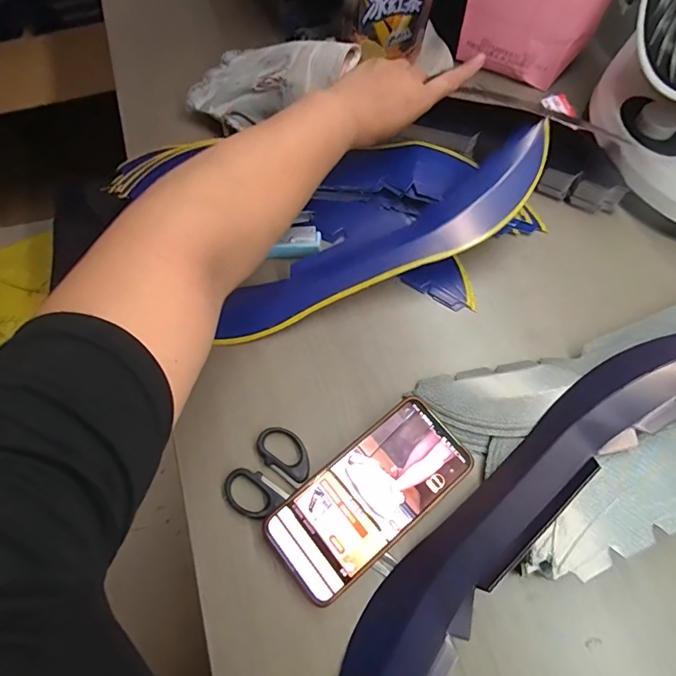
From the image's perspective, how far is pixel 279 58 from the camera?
49.4cm

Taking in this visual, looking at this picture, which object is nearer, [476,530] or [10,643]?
[10,643]

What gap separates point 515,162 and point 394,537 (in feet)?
1.121

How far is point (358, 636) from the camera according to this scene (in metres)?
0.319

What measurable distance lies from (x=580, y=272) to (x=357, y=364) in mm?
230

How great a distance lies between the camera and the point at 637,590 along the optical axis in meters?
0.330

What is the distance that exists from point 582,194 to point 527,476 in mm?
297

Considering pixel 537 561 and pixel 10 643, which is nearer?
pixel 10 643

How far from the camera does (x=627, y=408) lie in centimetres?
33.0

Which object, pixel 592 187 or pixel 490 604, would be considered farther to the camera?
pixel 592 187

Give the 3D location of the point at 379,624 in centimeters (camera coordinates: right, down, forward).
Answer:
(2.9, 20.3, 31.6)

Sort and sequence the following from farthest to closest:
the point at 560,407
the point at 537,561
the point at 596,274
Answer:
1. the point at 596,274
2. the point at 560,407
3. the point at 537,561

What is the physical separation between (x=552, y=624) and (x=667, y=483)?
131 mm

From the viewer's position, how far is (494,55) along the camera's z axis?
52.8 cm

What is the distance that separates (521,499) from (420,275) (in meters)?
0.218

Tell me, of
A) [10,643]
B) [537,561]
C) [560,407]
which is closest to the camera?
[10,643]

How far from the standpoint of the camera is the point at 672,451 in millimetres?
331

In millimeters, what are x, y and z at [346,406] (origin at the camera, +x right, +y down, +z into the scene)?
(7, 60, 390)

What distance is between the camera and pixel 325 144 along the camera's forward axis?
0.361 m

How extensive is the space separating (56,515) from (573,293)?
16.70 inches

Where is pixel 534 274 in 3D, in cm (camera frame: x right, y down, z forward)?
(19.0, -6.1, 43.2)

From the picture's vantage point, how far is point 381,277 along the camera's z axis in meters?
0.406

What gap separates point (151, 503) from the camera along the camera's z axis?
0.348 m
